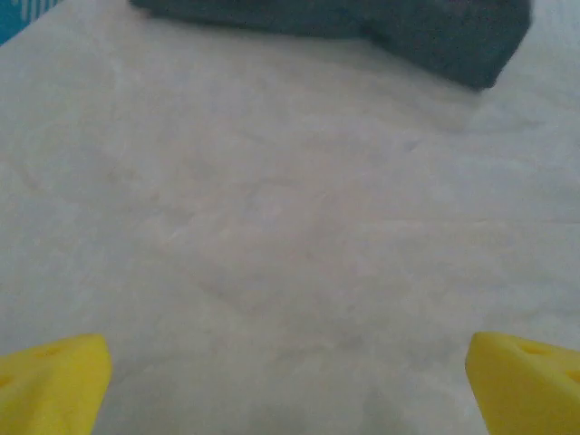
Work out how far the shirt at (x=435, y=36) is from the camera's viewpoint. [centimetres]
=> 21.4cm
Compute the depth of the spot at (x=410, y=262) in camera coordinates. [centimetres]
=> 15.5cm
What's the distance to the spot at (x=342, y=354) from the camera position, in centimetres?
=> 13.4cm
Camera-to-spot at (x=124, y=92) range, in centimetres?
=> 20.4cm
How far off is the spot at (x=558, y=190) from the shirt at (x=435, y=36), in centimetres?
=> 11.3cm
